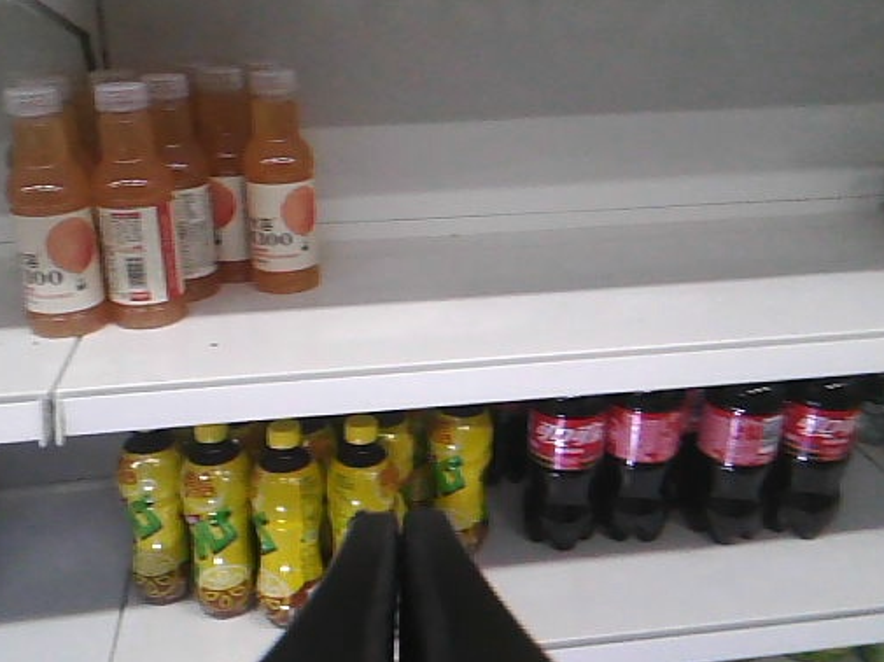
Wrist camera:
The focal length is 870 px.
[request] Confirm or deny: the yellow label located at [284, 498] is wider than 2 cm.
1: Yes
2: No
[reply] 1
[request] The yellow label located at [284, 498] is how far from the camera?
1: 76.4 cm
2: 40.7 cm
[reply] 1
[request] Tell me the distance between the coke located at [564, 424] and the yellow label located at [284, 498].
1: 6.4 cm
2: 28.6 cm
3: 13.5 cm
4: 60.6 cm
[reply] 2
